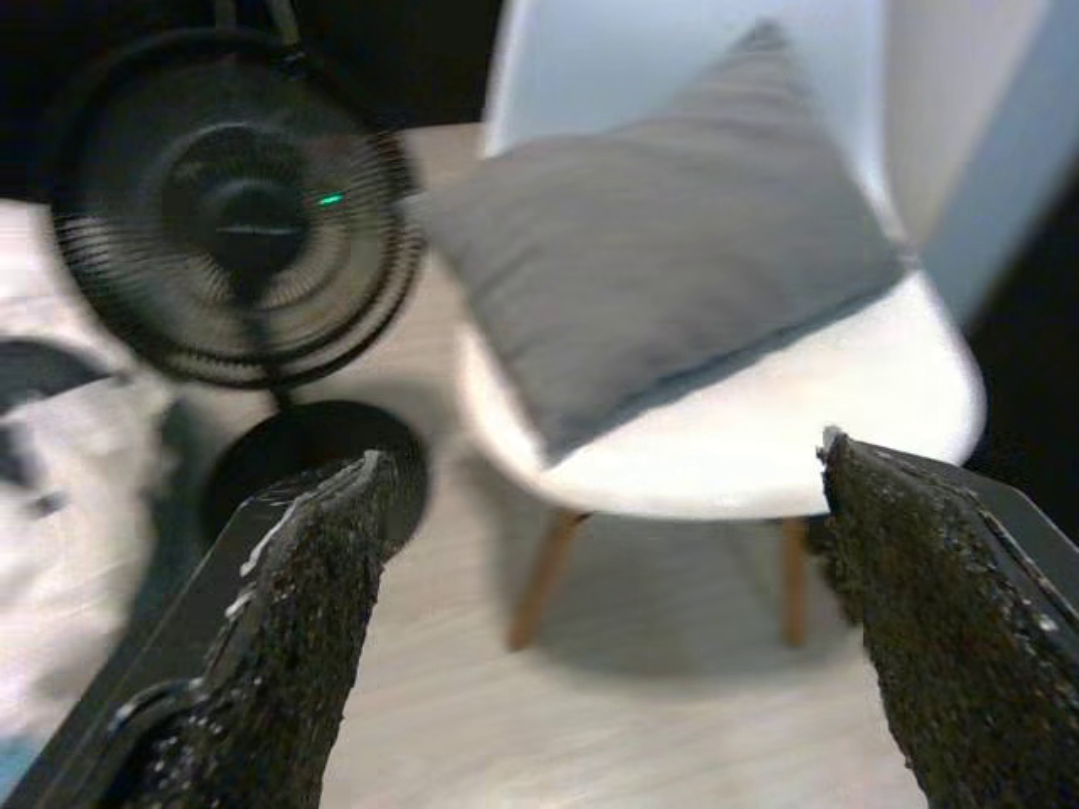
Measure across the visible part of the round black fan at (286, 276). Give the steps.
True span ≈ 30.5 cm
Opposite edges: (82, 293), (417, 266)
Span in the image = √((417 - 82)² + (293 - 266)²) = 336 px
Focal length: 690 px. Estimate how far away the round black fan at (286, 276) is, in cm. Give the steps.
Depth = focal length × true span / span in the image = 690 × 30.5 / 336 = 62.6 cm
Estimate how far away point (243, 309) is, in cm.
68.2
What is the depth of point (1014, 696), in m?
0.06
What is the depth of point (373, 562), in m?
0.10
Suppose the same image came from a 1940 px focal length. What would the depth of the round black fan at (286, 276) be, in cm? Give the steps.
Depth = focal length × true span / span in the image = 1940 × 30.5 / 336 = 176.1 cm
